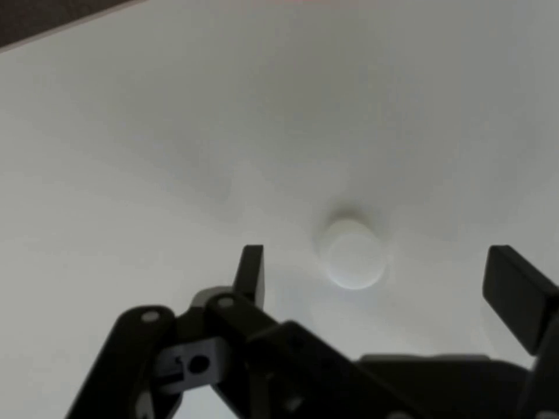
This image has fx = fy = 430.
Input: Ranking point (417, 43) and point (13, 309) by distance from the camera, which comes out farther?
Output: It's point (13, 309).
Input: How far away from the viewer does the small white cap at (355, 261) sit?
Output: About 17.5 cm.
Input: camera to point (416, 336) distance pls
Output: I'd estimate 18.1 cm.
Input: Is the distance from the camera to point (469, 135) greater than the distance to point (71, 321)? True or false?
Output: False.
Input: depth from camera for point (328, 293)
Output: I'd estimate 18.0 cm.
